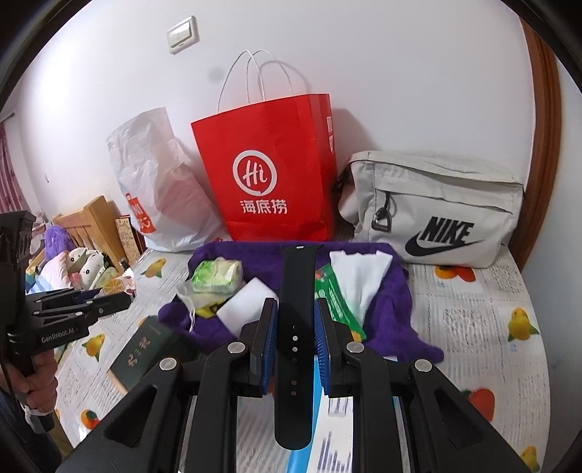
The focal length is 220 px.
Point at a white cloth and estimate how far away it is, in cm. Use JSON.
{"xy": [360, 275], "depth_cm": 29.3}
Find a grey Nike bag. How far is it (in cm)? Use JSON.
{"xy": [441, 211], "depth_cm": 28.6}
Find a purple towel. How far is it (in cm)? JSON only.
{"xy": [389, 330], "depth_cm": 23.7}
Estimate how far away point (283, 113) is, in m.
0.288
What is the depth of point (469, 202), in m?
0.269
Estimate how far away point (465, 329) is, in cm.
23.7
